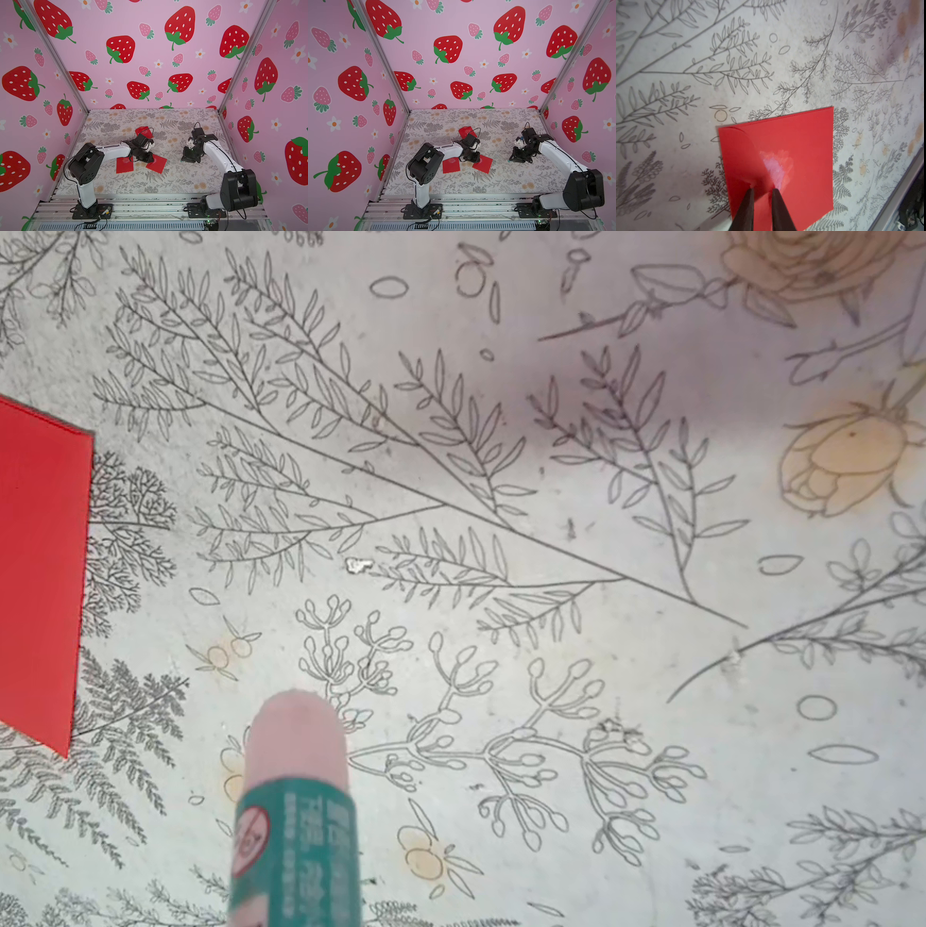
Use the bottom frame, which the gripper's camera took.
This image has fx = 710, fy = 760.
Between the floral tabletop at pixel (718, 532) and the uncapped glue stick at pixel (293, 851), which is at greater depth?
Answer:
The floral tabletop.
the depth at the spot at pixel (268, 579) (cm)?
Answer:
Approx. 17.2 cm.
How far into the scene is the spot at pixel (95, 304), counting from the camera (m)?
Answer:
Approx. 0.155 m.
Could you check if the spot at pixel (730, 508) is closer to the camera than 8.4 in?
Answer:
Yes.
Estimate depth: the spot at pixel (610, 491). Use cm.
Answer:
Approx. 14.9 cm.
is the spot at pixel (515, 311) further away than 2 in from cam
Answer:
Yes.
